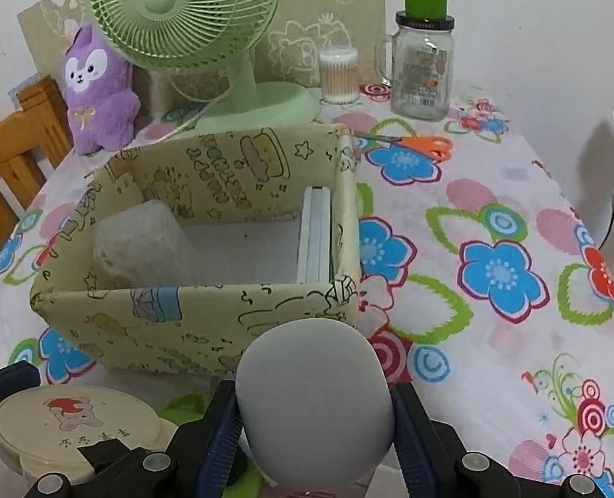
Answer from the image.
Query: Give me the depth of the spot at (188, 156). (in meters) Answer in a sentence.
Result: The distance between the lens and the spot at (188, 156) is 0.278 meters.
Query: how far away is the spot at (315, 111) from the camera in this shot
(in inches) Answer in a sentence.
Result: The estimated depth of the spot at (315, 111) from the camera is 18.8 inches.
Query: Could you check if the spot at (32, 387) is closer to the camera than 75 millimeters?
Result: No
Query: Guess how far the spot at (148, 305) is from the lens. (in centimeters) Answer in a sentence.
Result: The camera sees the spot at (148, 305) at a depth of 16.8 centimeters.
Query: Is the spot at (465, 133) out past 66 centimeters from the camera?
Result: No
